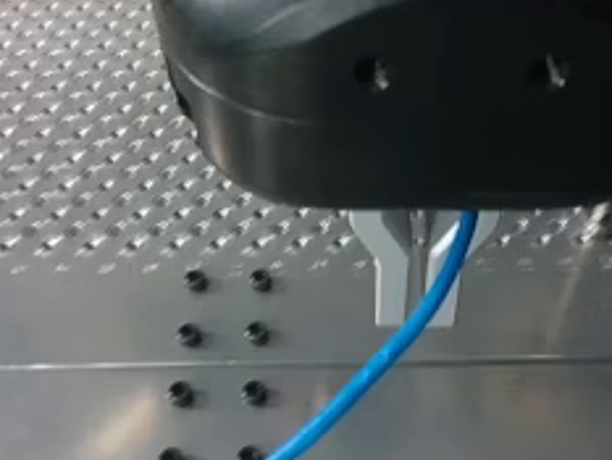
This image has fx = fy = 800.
Can you tell if the spot at (284, 427) is closer to the camera than the spot at (524, 274)?

yes

For this image, determine the depth of the spot at (98, 364).

Close to 34.7cm.

How far from the camera would you say the spot at (484, 437) is?

It's about 31.7cm away.

What's the length of the vector from the spot at (3, 53) to the spot at (284, 427)?

About 30.6cm apart.

Tell which is farther away: the spot at (3, 53) or the spot at (358, 298).

the spot at (3, 53)

Tell me the distance between the spot at (82, 190) and the spot at (524, 274).

roughly 22.6cm

Under 70cm from the camera, the spot at (82, 190)?

yes

